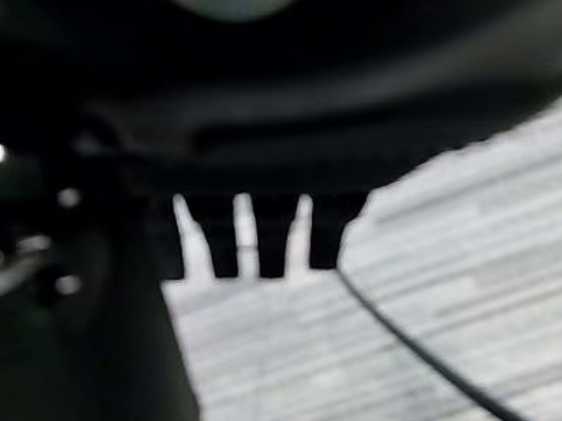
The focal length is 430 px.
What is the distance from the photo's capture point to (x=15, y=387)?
59mm

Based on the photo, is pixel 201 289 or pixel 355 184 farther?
pixel 201 289

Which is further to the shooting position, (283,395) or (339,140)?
(283,395)

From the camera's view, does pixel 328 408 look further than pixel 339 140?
Yes

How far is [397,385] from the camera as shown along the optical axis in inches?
23.86

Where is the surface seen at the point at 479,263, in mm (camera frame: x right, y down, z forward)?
(312, 84, 692)

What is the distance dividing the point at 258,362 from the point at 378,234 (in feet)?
0.983

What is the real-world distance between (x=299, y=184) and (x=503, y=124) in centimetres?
3.0

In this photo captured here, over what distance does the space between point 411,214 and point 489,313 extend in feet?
0.652

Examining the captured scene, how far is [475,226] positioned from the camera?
28.36 inches

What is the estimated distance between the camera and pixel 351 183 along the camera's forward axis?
0.073m

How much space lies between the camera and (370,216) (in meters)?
0.760

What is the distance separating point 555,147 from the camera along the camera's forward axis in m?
0.761

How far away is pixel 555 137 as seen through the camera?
0.770 m

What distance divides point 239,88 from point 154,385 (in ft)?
0.165

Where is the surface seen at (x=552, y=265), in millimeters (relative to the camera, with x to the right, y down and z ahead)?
(414, 85, 674)

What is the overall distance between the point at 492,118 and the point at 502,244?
0.715m

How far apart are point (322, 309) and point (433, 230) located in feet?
0.754

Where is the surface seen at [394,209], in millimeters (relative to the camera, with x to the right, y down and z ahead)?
(194, -1, 758)

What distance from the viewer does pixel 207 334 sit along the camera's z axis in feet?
2.062

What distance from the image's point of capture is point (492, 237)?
708 millimetres
